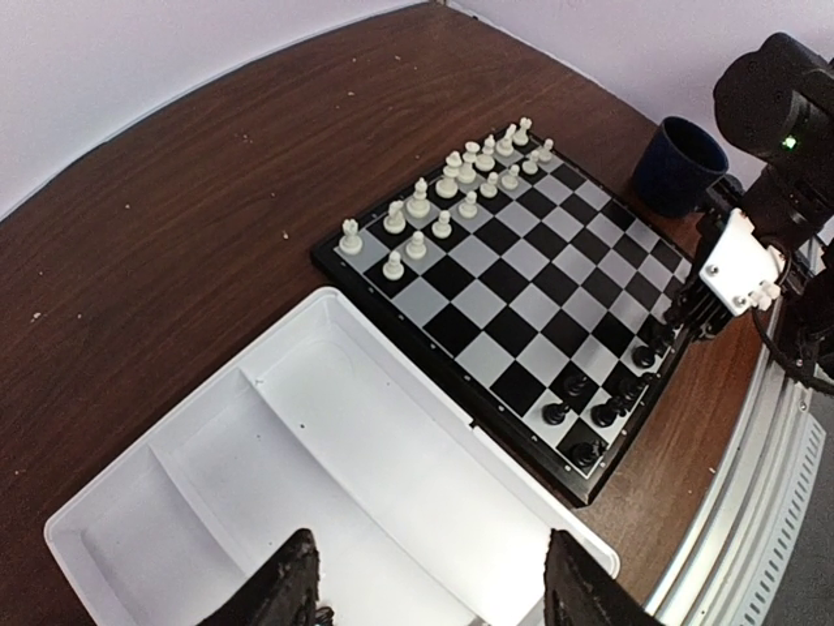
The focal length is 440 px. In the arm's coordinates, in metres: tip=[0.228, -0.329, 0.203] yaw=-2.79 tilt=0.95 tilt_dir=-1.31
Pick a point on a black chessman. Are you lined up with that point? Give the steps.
Black chessman: pixel (554, 411)
Going straight down, the gripper lands at: (395, 553)
Error right in the image ≈ 0.105 m
Error up in the image ≈ 0.094 m
Image right, in the arm's axes = (cos(yaw), sin(yaw)) = (cos(-2.79), sin(-2.79)) = (-0.939, -0.344)
Image up, in the arm's axes = (-sin(yaw), cos(yaw)) = (0.344, -0.939)
Move = error right × image right + error up × image up = 0.105 × (-0.939, -0.344) + 0.094 × (0.344, -0.939) = (-0.066, -0.124) m
Target = tip + move = (0.228, -0.329) + (-0.066, -0.124) = (0.162, -0.453) m
Length of the move = √((-0.066)² + (-0.124)²) = 0.140 m
Lined up (within 0.02 m)? 0.140 ≥ 0.02, so no
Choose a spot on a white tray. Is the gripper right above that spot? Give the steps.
White tray: pixel (319, 431)
Going straight down, the gripper lands at: (395, 553)
Error right in the image ≈ -0.054 m
Error up in the image ≈ 0.079 m
Image right, in the arm's axes = (cos(yaw), sin(yaw)) = (cos(-2.79), sin(-2.79)) = (-0.939, -0.344)
Image up, in the arm's axes = (-sin(yaw), cos(yaw)) = (0.344, -0.939)
Move = error right × image right + error up × image up = -0.054 × (-0.939, -0.344) + 0.079 × (0.344, -0.939) = (0.078, -0.056) m
Target = tip + move = (0.228, -0.329) + (0.078, -0.056) = (0.306, -0.385) m
Length of the move = √(0.078² + (-0.056)²) = 0.096 m
Lined up (within 0.02 m)? 0.096 ≥ 0.02, so no
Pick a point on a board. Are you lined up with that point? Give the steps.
Board: pixel (542, 292)
Going straight down, the gripper lands at: (395, 553)
Error right in the image ≈ 0.110 m
Error up in the image ≈ 0.195 m
Image right, in the arm's axes = (cos(yaw), sin(yaw)) = (cos(-2.79), sin(-2.79)) = (-0.939, -0.344)
Image up, in the arm's axes = (-sin(yaw), cos(yaw)) = (0.344, -0.939)
Move = error right × image right + error up × image up = 0.110 × (-0.939, -0.344) + 0.195 × (0.344, -0.939) = (-0.036, -0.221) m
Target = tip + move = (0.228, -0.329) + (-0.036, -0.221) = (0.192, -0.550) m
Length of the move = √((-0.036)² + (-0.221)²) = 0.224 m
Lined up (within 0.02 m)? 0.224 ≥ 0.02, so no
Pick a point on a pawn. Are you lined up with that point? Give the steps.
Pawn: pixel (441, 228)
Going straight down, the gripper lands at: (395, 553)
Error right in the image ≈ 0.027 m
Error up in the image ≈ 0.244 m
Image right, in the arm's axes = (cos(yaw), sin(yaw)) = (cos(-2.79), sin(-2.79)) = (-0.939, -0.344)
Image up, in the arm's axes = (-sin(yaw), cos(yaw)) = (0.344, -0.939)
Move = error right × image right + error up × image up = 0.027 × (-0.939, -0.344) + 0.244 × (0.344, -0.939) = (0.059, -0.238) m
Target = tip + move = (0.228, -0.329) + (0.059, -0.238) = (0.287, -0.567) m
Length of the move = √(0.059² + (-0.238)²) = 0.245 m
Lined up (within 0.02 m)? 0.245 ≥ 0.02, so no
